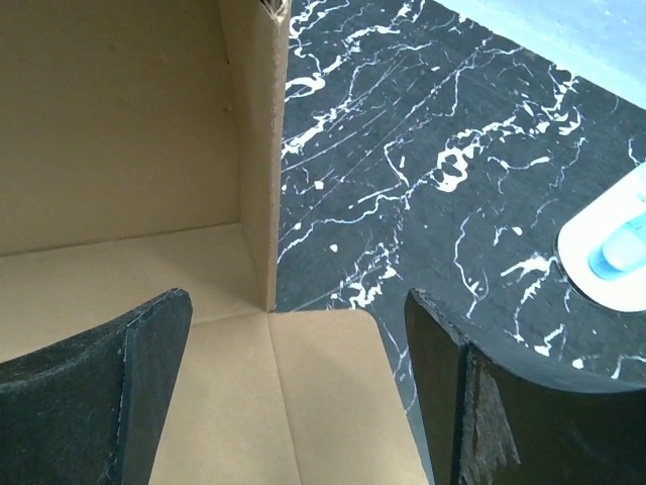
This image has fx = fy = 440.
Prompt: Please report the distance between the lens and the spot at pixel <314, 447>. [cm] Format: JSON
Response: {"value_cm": 21.1}

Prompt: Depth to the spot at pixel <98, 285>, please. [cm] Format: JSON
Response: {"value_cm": 23.6}

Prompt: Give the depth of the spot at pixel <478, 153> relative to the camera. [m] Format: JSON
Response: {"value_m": 0.326}

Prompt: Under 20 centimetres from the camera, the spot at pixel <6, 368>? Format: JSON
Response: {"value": true}

